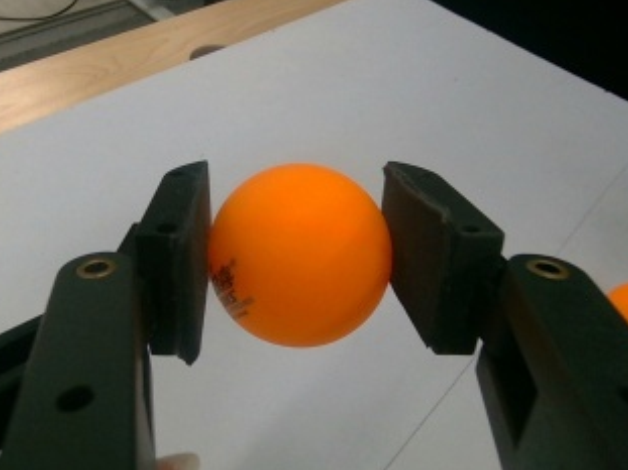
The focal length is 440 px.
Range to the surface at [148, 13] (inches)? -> 64.7
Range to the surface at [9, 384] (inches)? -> 2.5
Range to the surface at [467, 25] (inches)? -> 19.0
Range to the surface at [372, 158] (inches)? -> 12.5
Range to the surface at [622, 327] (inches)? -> 2.7
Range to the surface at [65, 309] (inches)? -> 2.5
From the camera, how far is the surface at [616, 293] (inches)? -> 9.8
